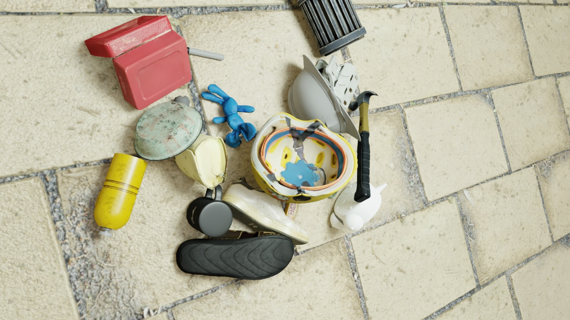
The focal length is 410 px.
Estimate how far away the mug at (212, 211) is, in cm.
91.1
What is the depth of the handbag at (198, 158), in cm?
89.4
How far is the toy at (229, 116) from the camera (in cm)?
98.1
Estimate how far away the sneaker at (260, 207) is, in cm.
100.1
